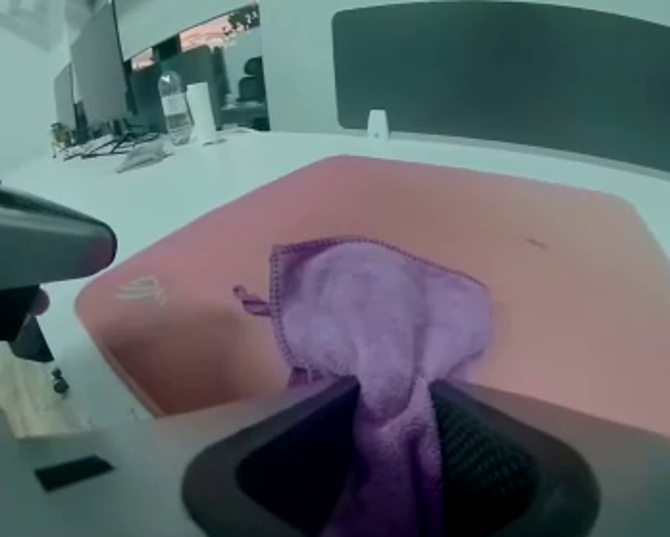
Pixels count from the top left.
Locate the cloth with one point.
(x=372, y=326)
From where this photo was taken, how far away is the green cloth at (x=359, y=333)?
There isn't a green cloth in this view.
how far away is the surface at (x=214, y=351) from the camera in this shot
6.4 inches
